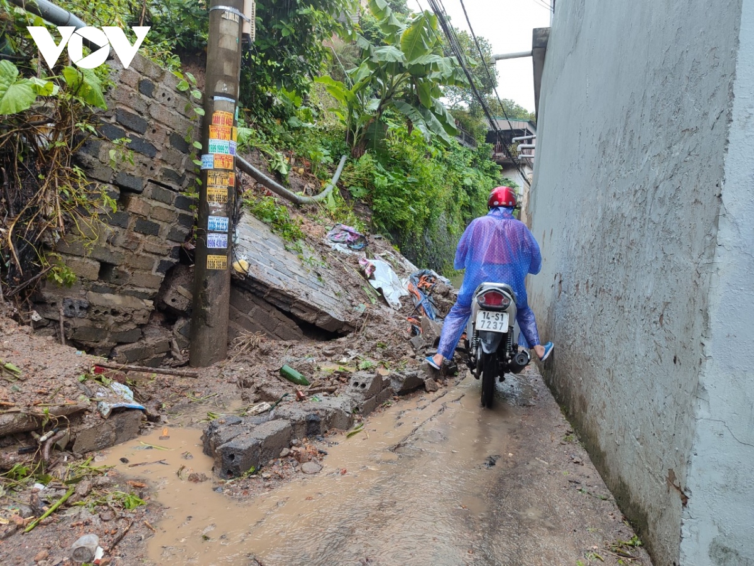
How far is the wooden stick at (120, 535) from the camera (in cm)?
210.7
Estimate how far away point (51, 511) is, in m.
2.172
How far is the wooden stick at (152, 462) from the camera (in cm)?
279.0
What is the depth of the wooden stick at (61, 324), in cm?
360.7
